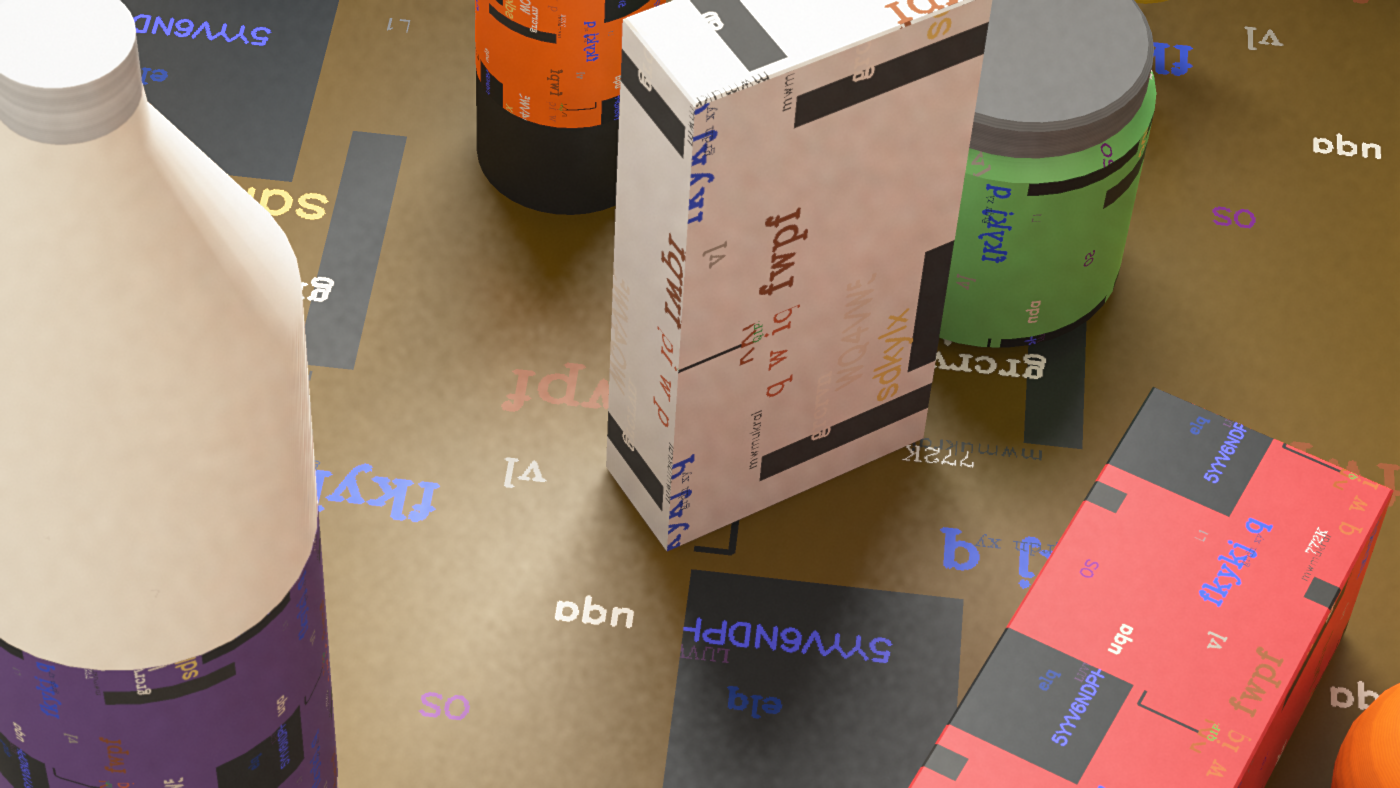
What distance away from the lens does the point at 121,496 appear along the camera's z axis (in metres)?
0.673

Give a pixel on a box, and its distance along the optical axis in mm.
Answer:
(780, 243), 863 mm

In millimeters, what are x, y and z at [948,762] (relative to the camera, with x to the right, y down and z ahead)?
(64, 95, 818)

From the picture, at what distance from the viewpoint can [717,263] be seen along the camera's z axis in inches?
33.62

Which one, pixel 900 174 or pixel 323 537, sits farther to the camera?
pixel 323 537

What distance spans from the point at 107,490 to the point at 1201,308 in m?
0.452

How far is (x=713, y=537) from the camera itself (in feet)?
3.111

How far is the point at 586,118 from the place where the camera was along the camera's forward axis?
99.8cm

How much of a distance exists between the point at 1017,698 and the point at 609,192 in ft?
0.882

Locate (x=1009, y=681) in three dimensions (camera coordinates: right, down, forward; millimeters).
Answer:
(82, 76, 835)

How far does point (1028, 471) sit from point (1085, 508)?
97 mm

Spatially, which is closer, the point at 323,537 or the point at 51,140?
the point at 51,140

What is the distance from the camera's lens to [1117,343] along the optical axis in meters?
1.006

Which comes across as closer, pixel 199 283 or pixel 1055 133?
pixel 199 283

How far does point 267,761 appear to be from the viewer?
0.772m

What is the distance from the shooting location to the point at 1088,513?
0.873m

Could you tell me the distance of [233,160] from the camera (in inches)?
40.93

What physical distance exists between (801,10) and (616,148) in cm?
19.7
